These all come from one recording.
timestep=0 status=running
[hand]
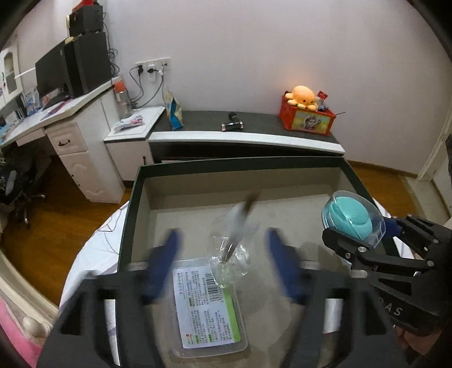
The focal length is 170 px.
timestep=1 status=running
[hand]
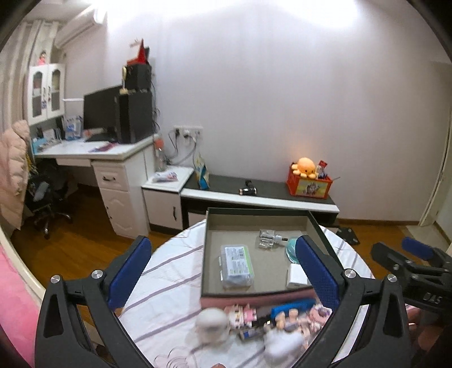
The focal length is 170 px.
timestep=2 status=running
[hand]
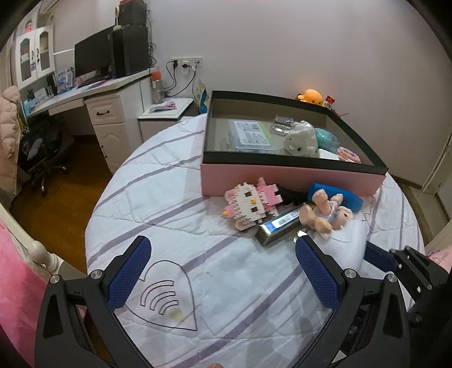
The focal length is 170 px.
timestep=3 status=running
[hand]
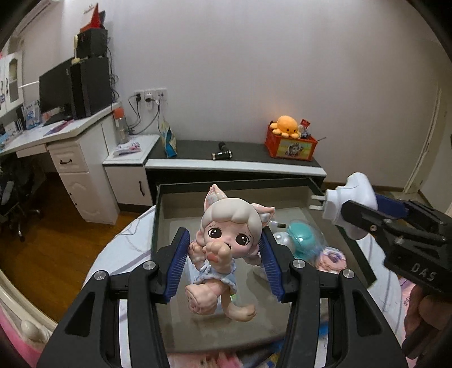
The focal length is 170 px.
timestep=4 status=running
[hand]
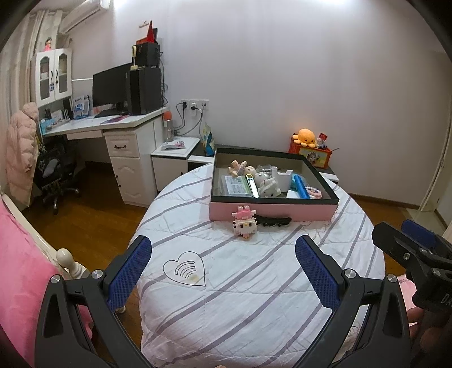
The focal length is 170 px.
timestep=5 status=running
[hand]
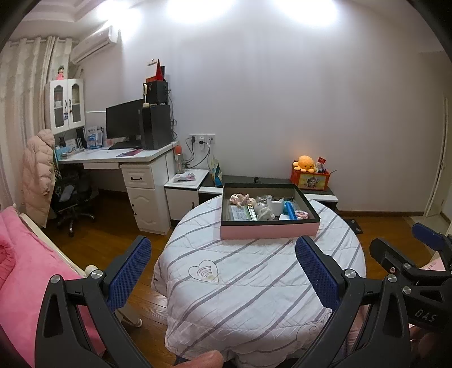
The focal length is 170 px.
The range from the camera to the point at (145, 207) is 1362 mm.
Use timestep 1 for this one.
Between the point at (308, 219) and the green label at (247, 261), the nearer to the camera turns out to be the green label at (247, 261).
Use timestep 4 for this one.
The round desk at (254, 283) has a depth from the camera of 228 mm.
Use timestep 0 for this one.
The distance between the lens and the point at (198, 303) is 113 mm.
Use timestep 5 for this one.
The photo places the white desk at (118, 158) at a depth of 1204 mm.
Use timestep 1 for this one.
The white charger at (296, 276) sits 287 mm from the camera.
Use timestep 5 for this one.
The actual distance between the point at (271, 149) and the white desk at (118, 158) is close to 1320 mm.
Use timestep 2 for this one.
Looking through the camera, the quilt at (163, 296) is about 116 mm away.
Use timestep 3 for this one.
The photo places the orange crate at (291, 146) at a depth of 1068 mm.
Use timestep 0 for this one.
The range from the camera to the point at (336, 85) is 881 mm.
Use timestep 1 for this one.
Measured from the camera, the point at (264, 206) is 1112 mm away.
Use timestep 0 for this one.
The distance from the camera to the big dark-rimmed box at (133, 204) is 156 mm.
